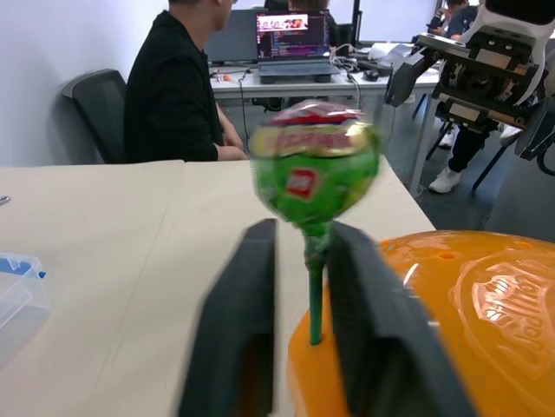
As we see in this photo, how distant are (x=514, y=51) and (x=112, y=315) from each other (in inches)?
16.92

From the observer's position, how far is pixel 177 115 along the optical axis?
2.808 ft

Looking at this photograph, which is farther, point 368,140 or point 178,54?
point 178,54

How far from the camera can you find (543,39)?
0.212 metres

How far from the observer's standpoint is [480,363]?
3.14 inches

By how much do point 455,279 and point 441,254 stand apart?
0.015m

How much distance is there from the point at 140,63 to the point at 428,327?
0.952 metres

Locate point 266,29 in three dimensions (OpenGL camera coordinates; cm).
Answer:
(-4.5, 77.5, -145.4)

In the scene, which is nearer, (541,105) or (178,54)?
(541,105)

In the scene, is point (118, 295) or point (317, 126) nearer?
point (317, 126)

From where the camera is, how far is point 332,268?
3.50 inches

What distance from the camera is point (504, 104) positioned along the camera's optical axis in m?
0.224

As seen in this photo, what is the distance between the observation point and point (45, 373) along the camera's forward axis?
31.9 centimetres

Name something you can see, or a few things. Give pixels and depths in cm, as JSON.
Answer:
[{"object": "green stick", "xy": [313, 169], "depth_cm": 8.7}, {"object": "seated person", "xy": [174, 88], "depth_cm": 83.8}]

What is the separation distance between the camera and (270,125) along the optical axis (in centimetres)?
9.8

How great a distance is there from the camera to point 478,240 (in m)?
0.127

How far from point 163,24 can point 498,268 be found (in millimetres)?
986

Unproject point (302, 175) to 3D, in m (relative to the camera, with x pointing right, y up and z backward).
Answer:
(0.006, 0.009, -0.088)
